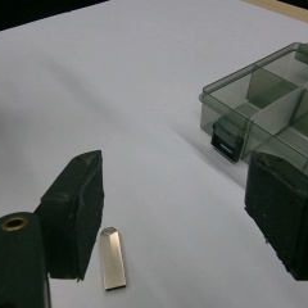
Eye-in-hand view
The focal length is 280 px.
<question>What's the actual width across the USB stick at x=112, y=258?</question>
<answer>14 mm</answer>
<question>Whats the length of the USB stick at x=112, y=258</question>
<answer>39 mm</answer>
<question>Tell me the distance from the viewpoint to the USB stick at x=112, y=258.</question>
<answer>173 mm</answer>
